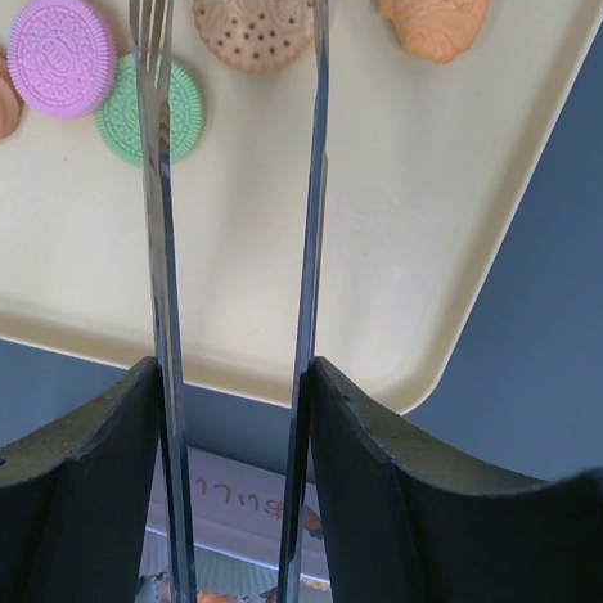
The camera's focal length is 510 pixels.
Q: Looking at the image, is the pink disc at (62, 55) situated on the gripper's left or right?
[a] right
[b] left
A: [b] left
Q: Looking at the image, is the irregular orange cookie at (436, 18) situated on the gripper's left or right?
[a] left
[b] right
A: [b] right
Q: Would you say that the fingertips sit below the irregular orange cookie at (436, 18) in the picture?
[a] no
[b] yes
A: [b] yes
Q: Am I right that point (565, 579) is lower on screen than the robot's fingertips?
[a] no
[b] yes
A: [b] yes
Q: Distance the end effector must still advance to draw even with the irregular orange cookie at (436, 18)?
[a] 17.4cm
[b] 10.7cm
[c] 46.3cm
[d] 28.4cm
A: [b] 10.7cm
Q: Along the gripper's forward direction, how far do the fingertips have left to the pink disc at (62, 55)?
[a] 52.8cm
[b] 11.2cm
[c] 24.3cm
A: [b] 11.2cm
